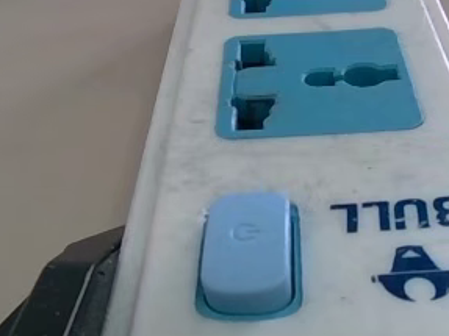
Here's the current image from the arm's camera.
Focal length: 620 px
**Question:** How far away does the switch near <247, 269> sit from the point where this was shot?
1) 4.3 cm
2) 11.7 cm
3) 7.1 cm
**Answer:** 3)

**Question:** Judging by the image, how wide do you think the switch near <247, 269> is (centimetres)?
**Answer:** 1.1 cm

